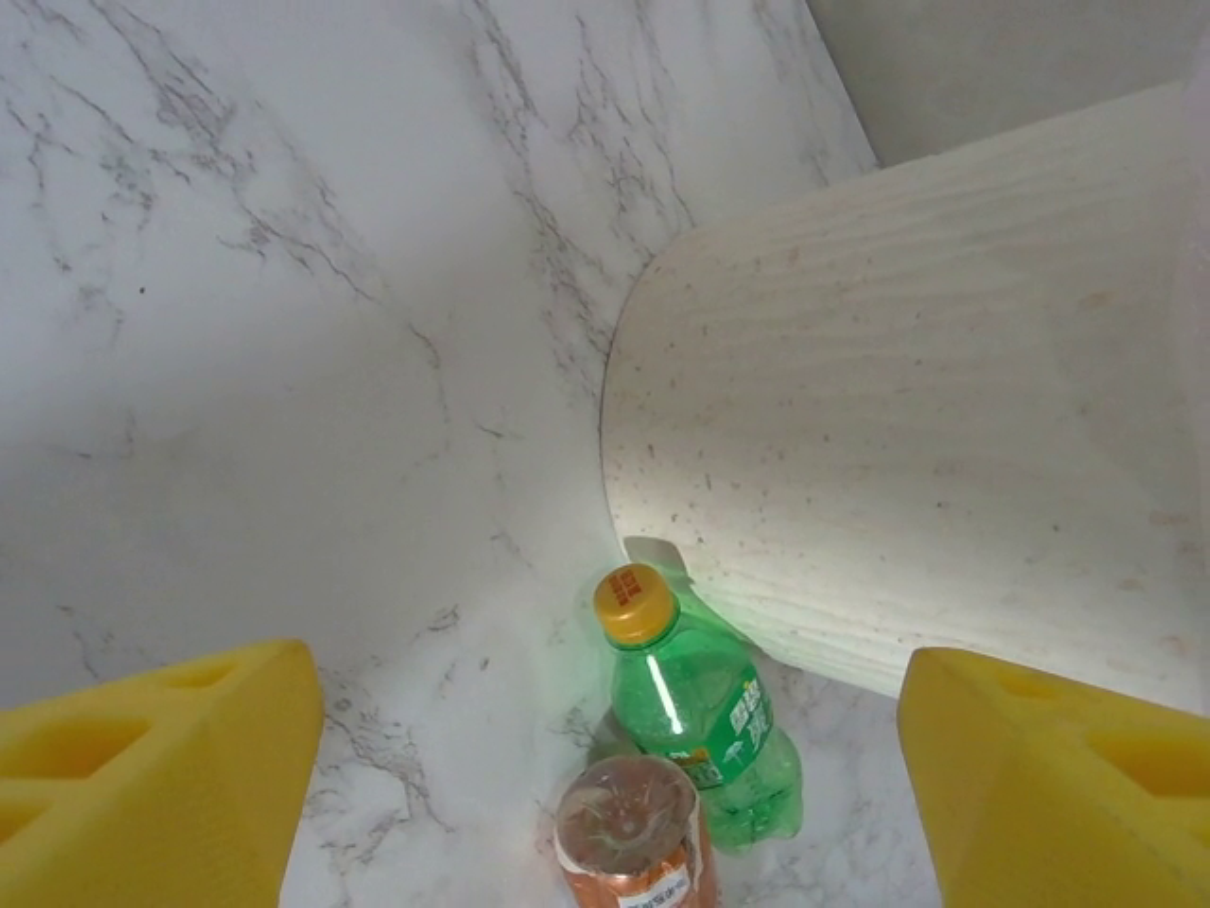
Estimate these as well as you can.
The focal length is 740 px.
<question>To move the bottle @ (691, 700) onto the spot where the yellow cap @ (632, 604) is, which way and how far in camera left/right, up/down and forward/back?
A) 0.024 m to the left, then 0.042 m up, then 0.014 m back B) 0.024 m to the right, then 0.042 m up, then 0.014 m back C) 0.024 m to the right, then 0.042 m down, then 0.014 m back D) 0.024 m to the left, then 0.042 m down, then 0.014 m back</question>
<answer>A</answer>
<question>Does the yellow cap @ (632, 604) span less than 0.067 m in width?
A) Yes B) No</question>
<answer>A</answer>
